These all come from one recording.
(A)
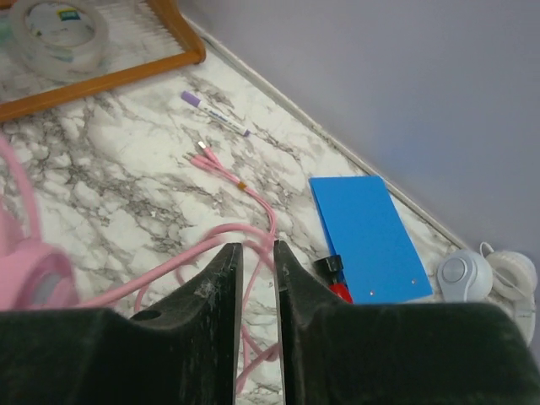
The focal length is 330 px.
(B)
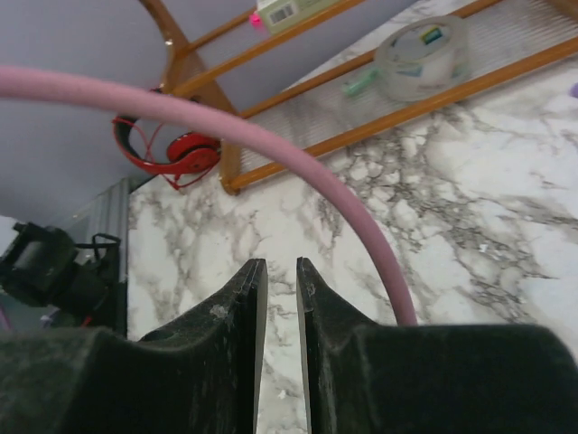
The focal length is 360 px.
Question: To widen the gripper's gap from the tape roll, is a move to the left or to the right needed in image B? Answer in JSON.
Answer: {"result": "left"}

